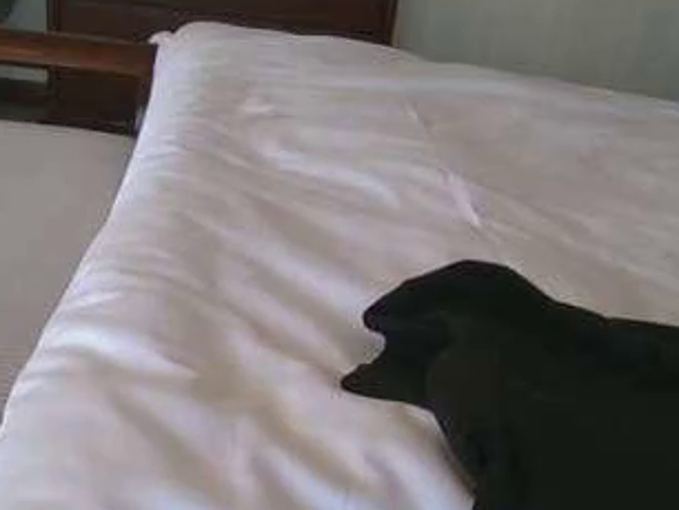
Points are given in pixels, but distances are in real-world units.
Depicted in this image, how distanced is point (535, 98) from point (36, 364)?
1.008 meters

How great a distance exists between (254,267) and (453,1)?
314.4 centimetres

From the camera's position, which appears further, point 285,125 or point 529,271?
point 285,125

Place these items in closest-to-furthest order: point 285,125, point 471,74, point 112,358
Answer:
point 112,358, point 285,125, point 471,74

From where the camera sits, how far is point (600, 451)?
398 mm

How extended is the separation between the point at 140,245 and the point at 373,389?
9.76 inches

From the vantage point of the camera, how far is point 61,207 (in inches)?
46.13

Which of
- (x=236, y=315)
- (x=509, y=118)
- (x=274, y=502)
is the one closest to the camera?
(x=274, y=502)

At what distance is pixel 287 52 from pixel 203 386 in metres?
1.049

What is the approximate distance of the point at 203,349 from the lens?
48.1 centimetres

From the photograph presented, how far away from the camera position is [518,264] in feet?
2.178

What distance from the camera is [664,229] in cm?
82.8

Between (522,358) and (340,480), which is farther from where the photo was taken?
(522,358)

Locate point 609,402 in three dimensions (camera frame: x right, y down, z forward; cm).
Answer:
(13.9, 7.7, 45.2)

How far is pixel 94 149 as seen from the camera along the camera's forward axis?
4.771 ft

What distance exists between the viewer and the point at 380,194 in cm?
81.1

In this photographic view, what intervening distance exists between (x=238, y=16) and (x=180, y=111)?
207.9 centimetres

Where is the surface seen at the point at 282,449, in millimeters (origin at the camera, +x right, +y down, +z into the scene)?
(-26, 88, 389)

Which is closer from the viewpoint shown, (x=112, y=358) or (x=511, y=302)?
(x=112, y=358)

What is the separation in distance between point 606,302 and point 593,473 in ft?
0.842

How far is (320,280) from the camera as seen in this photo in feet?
1.980

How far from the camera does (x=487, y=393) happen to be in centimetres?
42.1

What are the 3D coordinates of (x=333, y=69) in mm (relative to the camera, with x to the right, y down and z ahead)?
(-10, -264, 1318)
